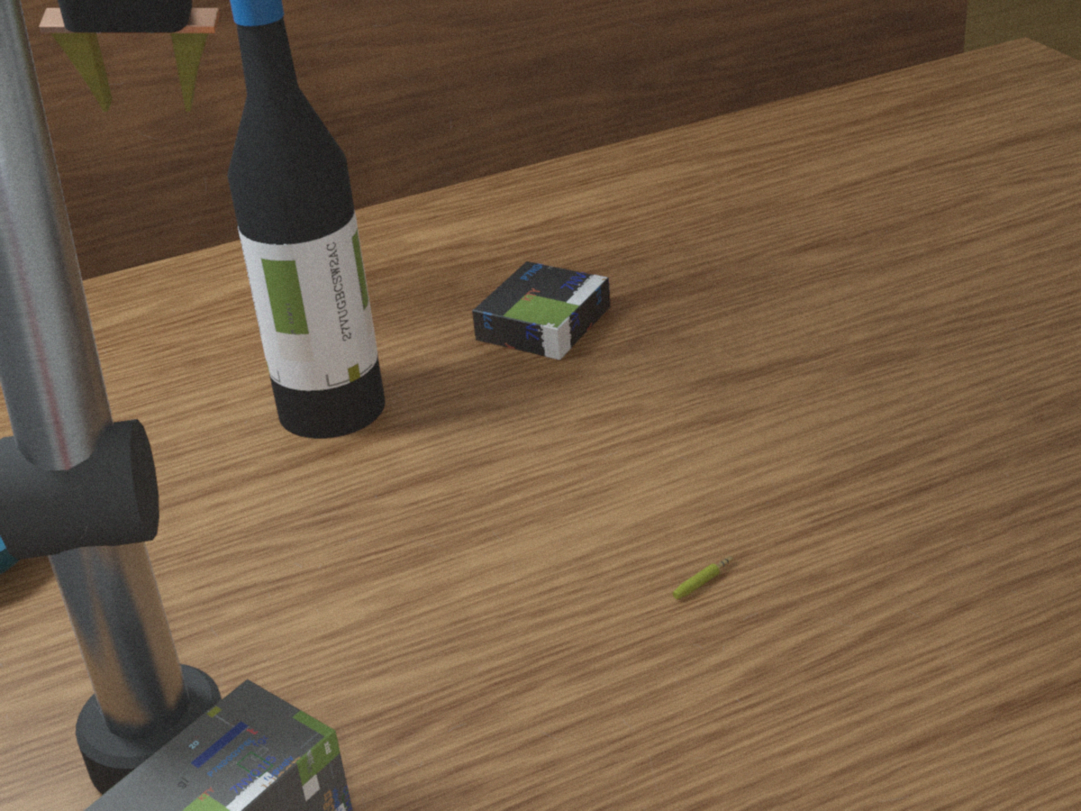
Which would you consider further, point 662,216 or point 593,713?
point 662,216

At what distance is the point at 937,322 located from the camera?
1.081m

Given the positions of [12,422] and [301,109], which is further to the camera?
[301,109]

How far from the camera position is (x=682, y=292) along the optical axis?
114.5 cm

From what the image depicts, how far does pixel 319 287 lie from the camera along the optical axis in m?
0.952

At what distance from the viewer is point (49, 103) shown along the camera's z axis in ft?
4.144

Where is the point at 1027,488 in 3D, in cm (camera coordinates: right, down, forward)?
(30.0, 5.1, 91.2)

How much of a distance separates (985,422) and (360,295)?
420mm

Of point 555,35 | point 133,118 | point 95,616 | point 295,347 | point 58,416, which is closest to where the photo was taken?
point 58,416

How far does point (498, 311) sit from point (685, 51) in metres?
0.532

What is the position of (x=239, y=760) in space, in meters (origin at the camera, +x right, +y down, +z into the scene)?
(-0.138, 0.162, 0.676)

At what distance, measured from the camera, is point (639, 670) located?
807 millimetres

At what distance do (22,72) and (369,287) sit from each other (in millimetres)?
586

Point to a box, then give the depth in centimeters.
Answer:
(541, 309), 108.5 centimeters

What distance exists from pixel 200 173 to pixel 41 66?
0.552 feet

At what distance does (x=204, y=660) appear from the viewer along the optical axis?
840 millimetres

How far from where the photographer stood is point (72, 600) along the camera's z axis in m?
0.697

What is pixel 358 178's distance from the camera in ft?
4.649
